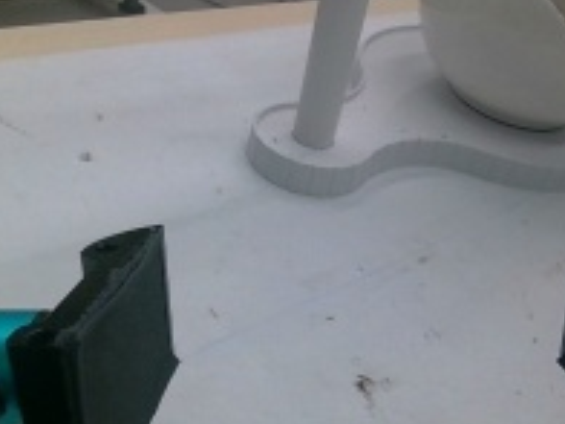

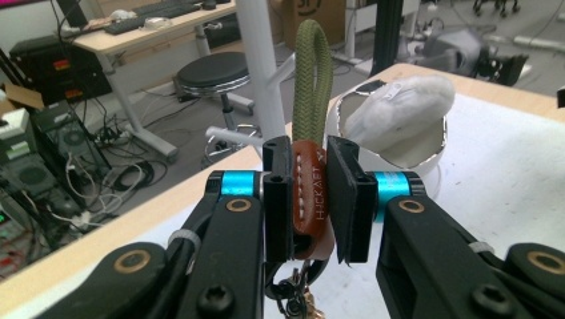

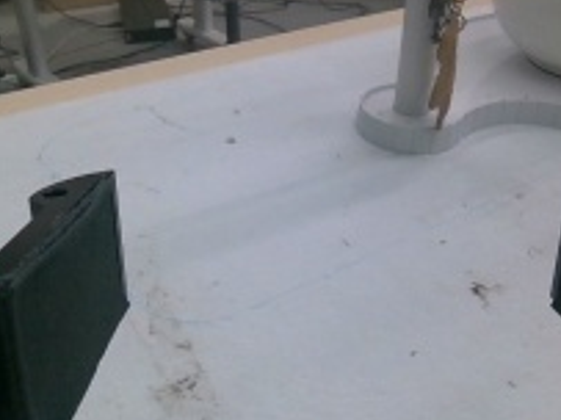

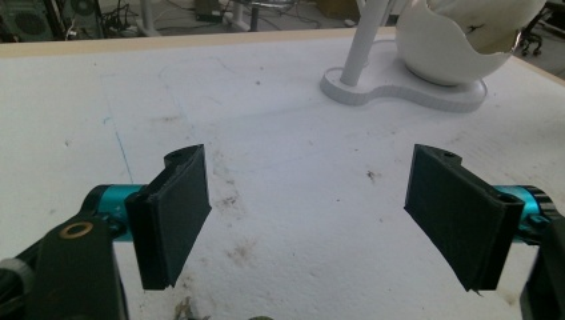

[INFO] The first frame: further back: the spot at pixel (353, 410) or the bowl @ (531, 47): bowl @ (531, 47)
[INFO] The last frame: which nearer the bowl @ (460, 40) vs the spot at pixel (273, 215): spot at pixel (273, 215)
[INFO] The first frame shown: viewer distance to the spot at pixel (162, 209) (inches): 10.1
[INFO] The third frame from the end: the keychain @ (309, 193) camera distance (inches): 3.9
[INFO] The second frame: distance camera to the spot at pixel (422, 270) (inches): 2.2
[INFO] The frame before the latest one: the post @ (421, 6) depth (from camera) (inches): 11.7
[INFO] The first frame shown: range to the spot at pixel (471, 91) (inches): 13.1
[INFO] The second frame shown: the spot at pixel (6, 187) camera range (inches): 43.3
